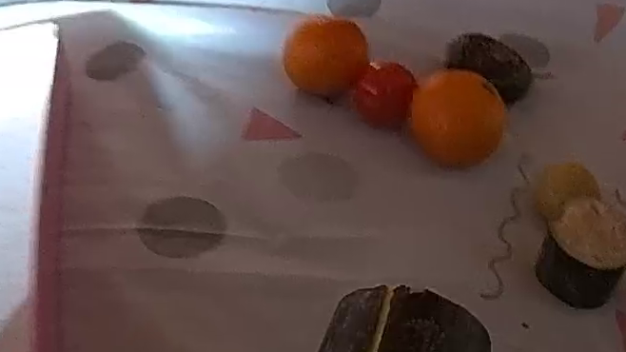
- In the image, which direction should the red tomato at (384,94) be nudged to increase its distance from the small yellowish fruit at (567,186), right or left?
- Left
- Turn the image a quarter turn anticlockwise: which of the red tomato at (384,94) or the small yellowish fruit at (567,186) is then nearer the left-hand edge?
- The red tomato
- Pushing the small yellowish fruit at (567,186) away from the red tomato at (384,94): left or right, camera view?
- Right
